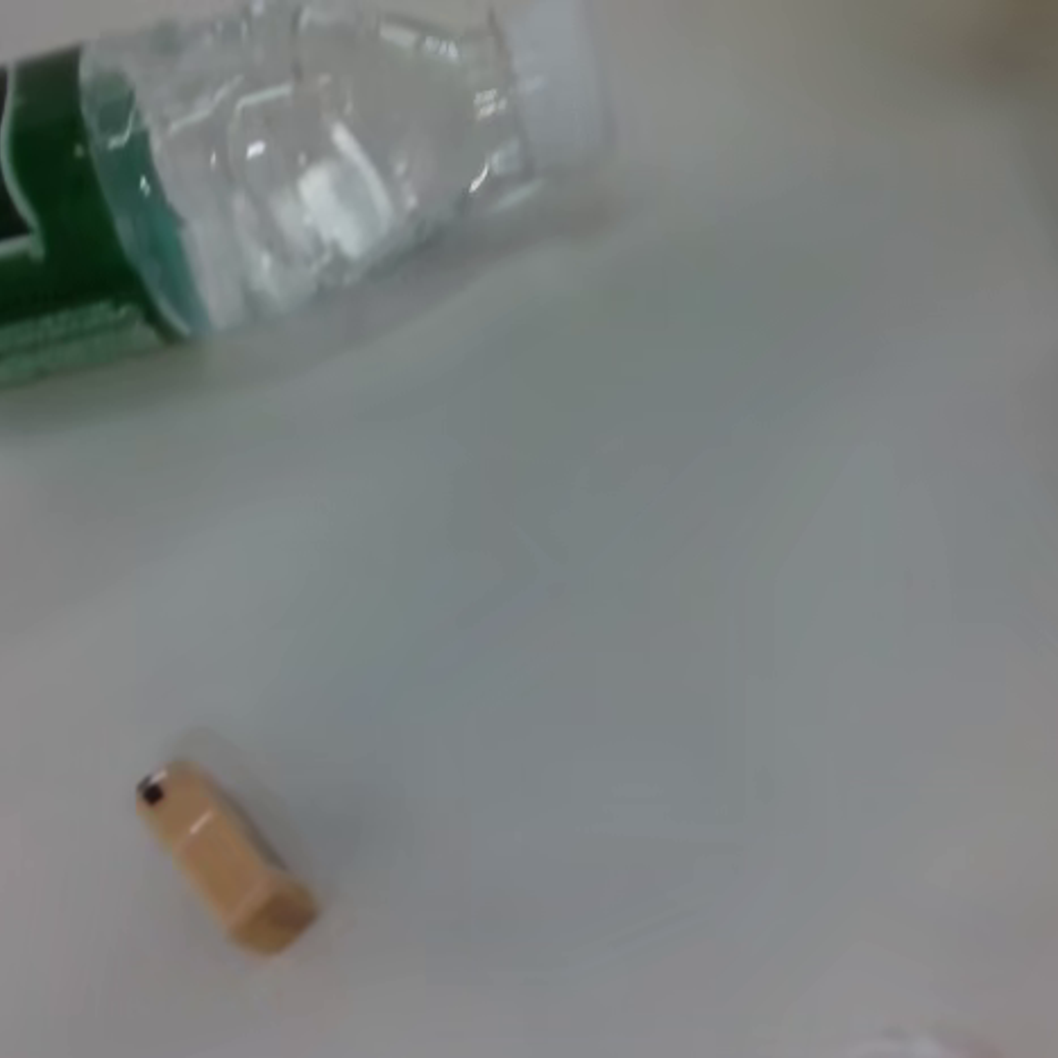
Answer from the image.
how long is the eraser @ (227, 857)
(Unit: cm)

3.8 centimeters

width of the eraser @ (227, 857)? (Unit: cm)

1.4 centimeters

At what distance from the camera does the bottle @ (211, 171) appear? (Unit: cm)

26.2 centimeters

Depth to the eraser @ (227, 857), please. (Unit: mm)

230 millimeters

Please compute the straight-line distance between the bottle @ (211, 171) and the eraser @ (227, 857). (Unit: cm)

12.8 centimeters

